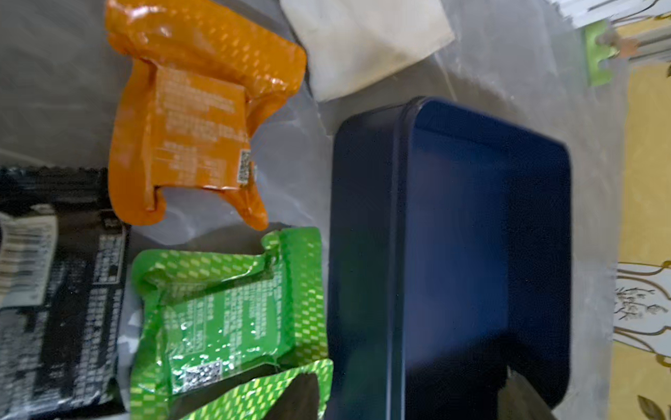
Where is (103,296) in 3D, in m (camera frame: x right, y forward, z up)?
(-0.076, 0.136, -0.027)

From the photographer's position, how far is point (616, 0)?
1.080 ft

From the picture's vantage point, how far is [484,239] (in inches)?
10.65

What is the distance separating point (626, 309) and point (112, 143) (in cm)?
68.8

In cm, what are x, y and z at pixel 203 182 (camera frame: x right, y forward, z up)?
(-5.0, 15.0, 1.1)

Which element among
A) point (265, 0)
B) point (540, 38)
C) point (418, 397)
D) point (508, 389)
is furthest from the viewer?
point (540, 38)

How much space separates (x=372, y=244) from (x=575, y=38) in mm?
419

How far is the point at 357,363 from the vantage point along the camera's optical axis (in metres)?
0.172

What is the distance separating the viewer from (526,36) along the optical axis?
0.314m

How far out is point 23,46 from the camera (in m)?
0.136

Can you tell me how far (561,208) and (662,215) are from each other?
42.1 centimetres

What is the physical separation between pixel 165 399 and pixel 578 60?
0.501 m

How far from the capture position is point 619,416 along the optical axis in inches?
19.23

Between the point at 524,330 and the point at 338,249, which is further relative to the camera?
the point at 524,330

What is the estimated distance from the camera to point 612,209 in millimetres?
455

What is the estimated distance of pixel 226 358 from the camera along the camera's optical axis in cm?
15.8

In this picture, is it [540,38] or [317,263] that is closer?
[317,263]

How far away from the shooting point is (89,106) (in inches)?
5.75

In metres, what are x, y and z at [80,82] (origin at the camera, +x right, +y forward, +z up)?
(-0.090, 0.144, 0.043)

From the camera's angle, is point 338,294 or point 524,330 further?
point 524,330

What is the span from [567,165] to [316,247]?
203 mm

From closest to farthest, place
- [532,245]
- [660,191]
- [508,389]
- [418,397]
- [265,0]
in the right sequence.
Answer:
[508,389], [265,0], [418,397], [532,245], [660,191]

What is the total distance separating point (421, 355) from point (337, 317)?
85mm
